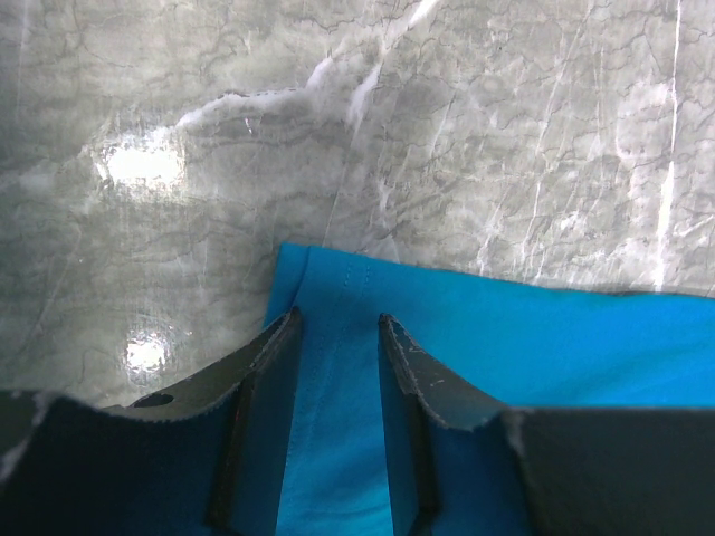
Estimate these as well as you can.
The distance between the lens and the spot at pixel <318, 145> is 144 millimetres.
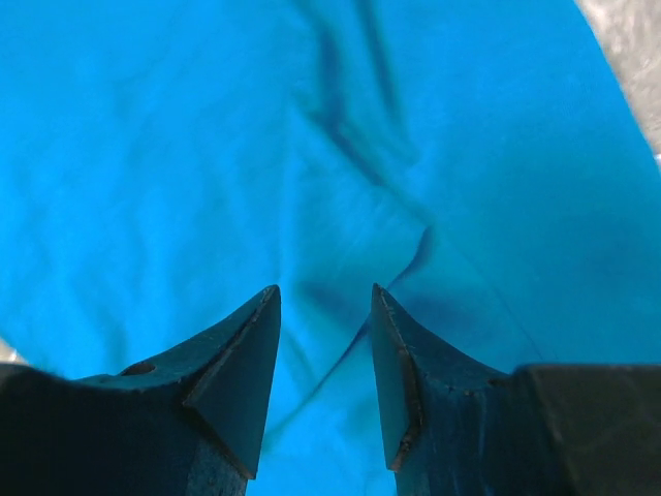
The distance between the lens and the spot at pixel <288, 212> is 168 millimetres.
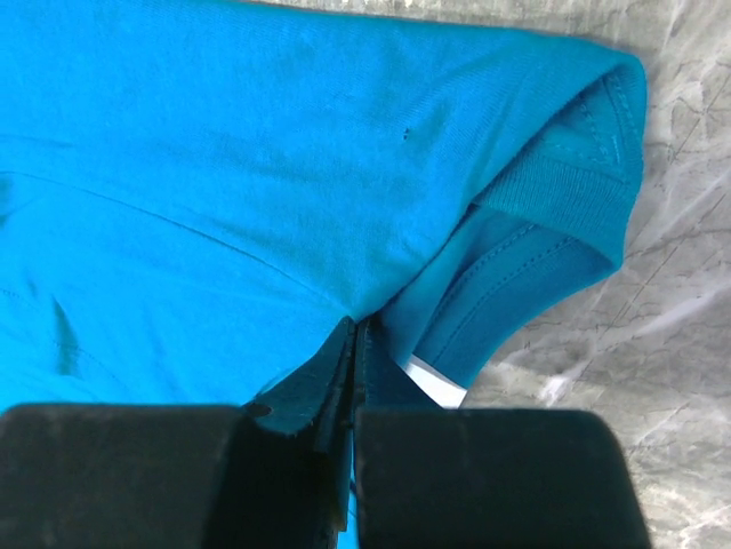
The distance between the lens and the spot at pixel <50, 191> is 174 millimetres.
